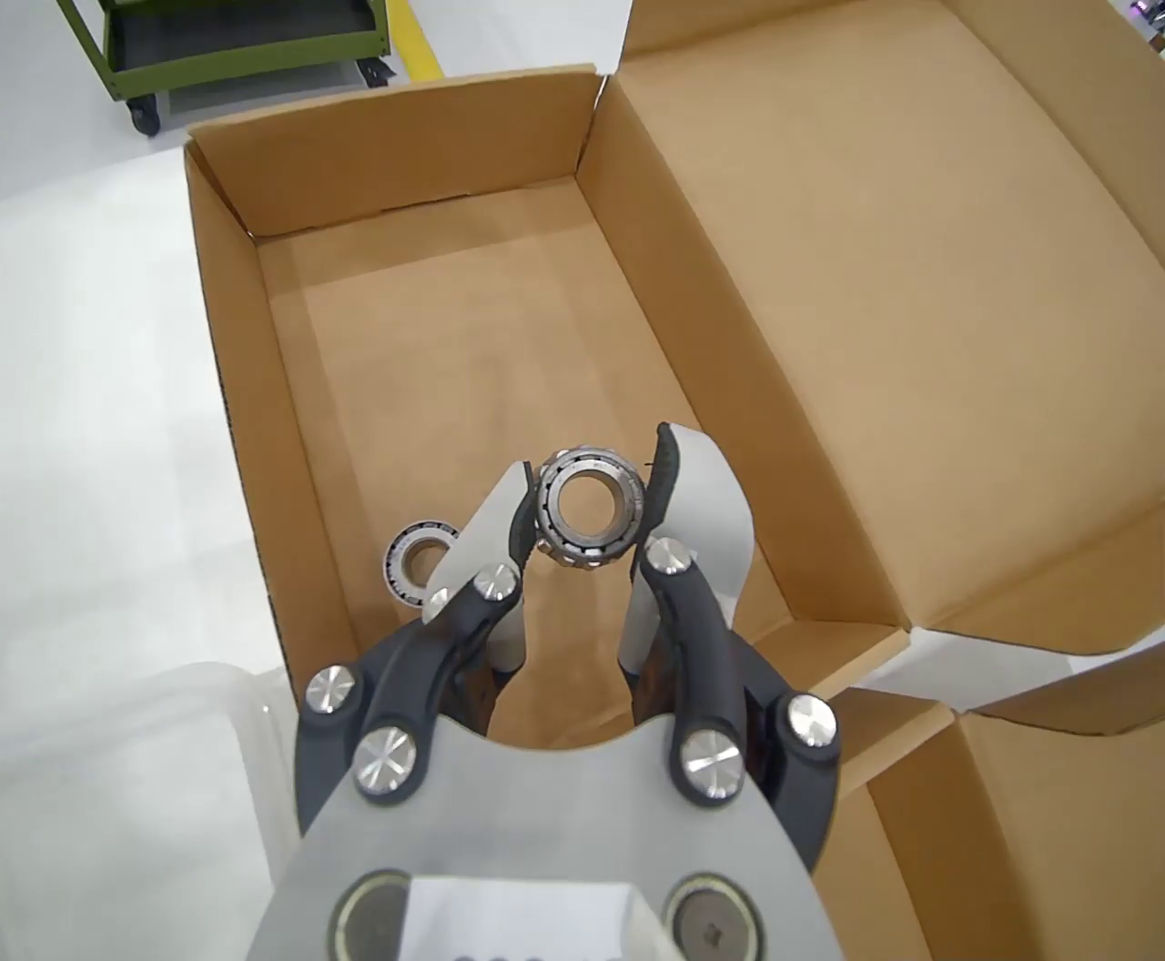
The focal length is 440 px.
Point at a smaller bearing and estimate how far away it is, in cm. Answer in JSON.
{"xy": [419, 535], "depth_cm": 19.2}
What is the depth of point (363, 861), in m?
0.049
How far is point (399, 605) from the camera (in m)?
0.195
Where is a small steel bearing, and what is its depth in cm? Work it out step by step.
Position in the image: (576, 549)
Endpoints: (590, 447), (590, 568)
Size in pixels = 568 - 447 = 121 px
Physical size ≈ 3.3 cm
Distance from the camera = focal length · physical size / size in pixels = 440 · 3.3 / 121 = 12.0 cm
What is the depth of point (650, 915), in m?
0.043
